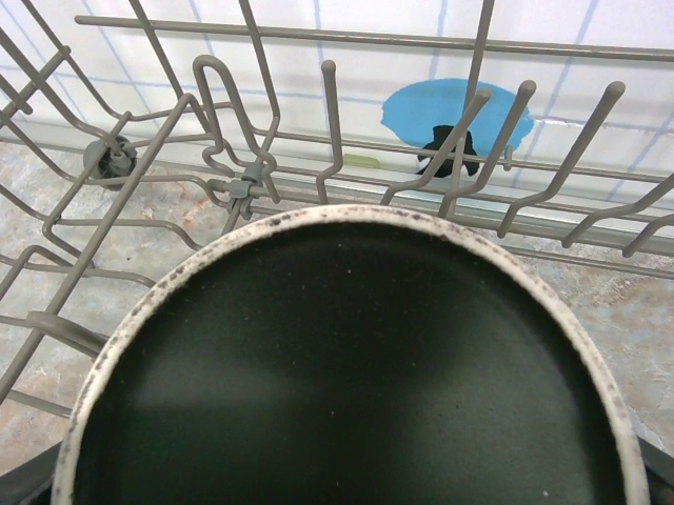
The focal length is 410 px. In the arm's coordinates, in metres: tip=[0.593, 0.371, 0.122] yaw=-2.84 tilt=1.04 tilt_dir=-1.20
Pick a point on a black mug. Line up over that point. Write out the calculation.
Black mug: pixel (357, 357)
Spot straight below the gripper: (349, 403)
Offset right in the picture ≈ 0.005 m
Offset up in the picture ≈ -0.001 m
Picture right, in the arm's axes = (cos(yaw), sin(yaw)) = (cos(-2.84), sin(-2.84)) = (-0.955, -0.297)
Picture up, in the arm's axes = (-sin(yaw), cos(yaw)) = (0.297, -0.955)
Move = offset right × picture right + offset up × picture up = 0.005 × (-0.955, -0.297) + (-0.001) × (0.297, -0.955) = (-0.005, -0.001) m
Goal = tip + move = (0.593, 0.371) + (-0.005, -0.001) = (0.588, 0.370) m
Length of the move = √((-0.005)² + (-0.001)²) = 0.005 m
Lined up to begin with (within 0.02 m)? 0.005 < 0.02, so yes
